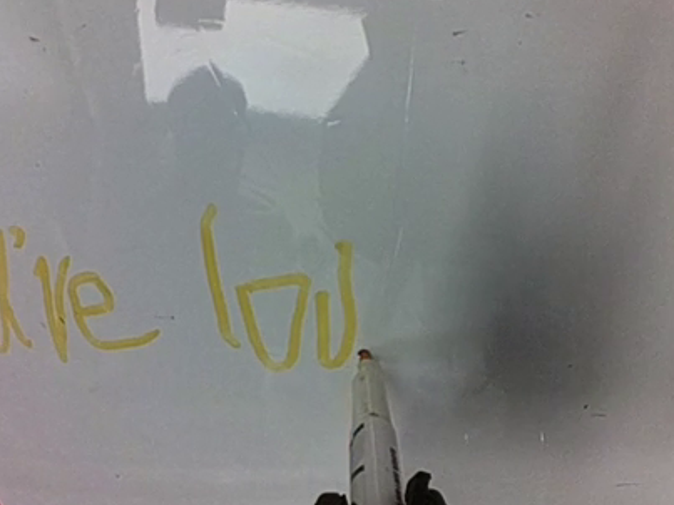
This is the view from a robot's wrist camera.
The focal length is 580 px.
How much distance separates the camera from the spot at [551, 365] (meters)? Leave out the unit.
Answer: 0.152
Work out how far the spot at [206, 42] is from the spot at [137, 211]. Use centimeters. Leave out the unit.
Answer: 5.0
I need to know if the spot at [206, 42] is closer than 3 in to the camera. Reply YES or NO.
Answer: NO
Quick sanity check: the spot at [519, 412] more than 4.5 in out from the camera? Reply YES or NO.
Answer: YES
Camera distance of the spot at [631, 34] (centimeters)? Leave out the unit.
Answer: 11.4
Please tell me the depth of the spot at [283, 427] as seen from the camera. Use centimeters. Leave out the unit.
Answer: 17.4
